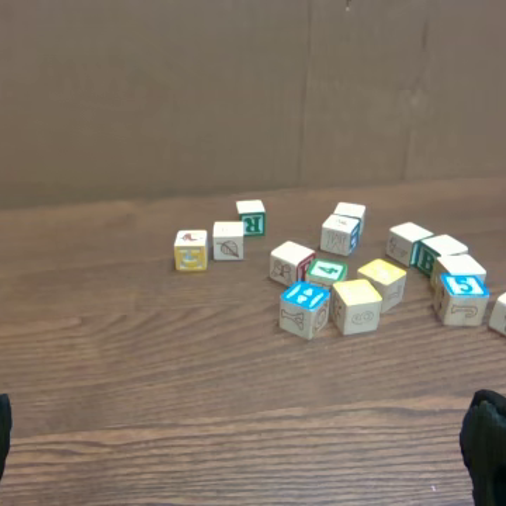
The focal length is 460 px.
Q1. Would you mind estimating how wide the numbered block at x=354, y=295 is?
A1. Approx. 36 mm

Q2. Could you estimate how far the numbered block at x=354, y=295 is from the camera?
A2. Approx. 359 mm

